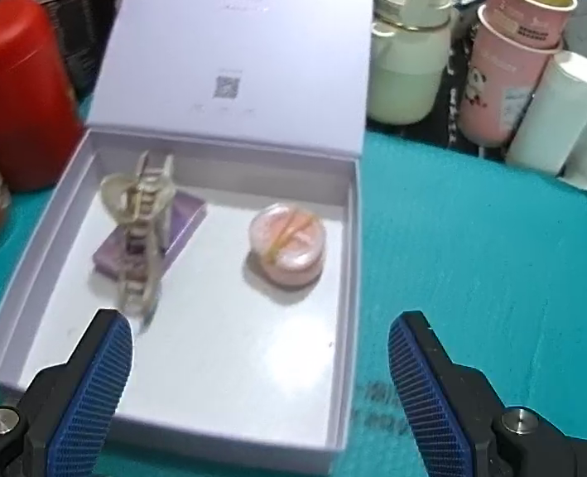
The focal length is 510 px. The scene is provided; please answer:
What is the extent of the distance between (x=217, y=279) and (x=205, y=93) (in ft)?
0.481

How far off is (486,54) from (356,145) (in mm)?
167

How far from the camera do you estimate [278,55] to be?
0.395 m

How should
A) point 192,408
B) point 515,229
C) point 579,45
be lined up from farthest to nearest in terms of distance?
point 579,45 > point 515,229 > point 192,408

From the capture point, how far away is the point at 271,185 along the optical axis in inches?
16.47

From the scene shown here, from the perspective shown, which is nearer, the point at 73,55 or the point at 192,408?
the point at 192,408

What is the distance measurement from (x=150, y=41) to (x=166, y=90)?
0.051 m

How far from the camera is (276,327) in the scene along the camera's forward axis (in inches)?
14.16

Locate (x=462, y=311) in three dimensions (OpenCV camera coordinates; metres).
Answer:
(0.130, 0.058, 0.377)

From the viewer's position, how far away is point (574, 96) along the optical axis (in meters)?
0.395

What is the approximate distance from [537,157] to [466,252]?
0.145 m

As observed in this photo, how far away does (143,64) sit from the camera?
0.394 m

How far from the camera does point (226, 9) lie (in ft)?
1.316

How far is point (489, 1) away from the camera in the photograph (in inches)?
15.73

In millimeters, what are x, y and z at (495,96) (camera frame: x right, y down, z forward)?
(196, -132, 450)

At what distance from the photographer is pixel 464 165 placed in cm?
46.0

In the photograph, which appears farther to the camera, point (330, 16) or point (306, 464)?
point (330, 16)

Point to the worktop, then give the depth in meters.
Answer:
[520, 281], 0.393 meters
